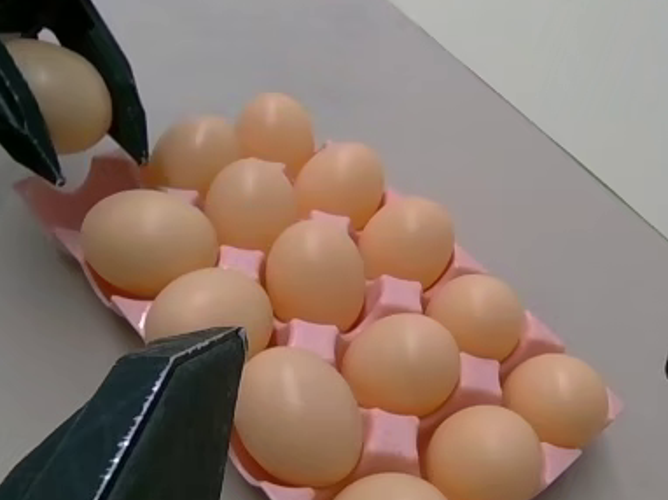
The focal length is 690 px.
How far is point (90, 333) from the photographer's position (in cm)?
29.1

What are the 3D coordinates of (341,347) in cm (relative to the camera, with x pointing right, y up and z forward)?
(0.3, -3.7, 26.1)

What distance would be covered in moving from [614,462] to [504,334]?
3.02 inches

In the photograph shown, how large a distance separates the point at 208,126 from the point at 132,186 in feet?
0.142

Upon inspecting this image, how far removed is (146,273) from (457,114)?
0.271 m

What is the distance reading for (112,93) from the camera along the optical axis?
293 mm

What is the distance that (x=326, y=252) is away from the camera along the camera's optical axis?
0.270 m

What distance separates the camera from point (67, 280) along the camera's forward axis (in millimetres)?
309

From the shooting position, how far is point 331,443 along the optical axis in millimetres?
217

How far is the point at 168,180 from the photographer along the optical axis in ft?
1.027

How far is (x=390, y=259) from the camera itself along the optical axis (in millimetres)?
292

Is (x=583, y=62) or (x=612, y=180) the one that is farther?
(x=583, y=62)

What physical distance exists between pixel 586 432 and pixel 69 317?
0.212 meters

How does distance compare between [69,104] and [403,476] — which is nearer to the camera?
[403,476]

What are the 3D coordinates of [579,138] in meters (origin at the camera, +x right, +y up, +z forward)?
(0.169, 0.076, 0.467)

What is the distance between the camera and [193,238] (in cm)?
27.2

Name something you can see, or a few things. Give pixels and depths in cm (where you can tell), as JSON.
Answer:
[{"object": "held egg", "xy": [62, 95], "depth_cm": 26.9}, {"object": "pink egg carton", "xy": [44, 196]}]

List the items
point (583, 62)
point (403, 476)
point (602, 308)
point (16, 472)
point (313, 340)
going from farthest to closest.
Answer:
point (583, 62) → point (602, 308) → point (313, 340) → point (403, 476) → point (16, 472)
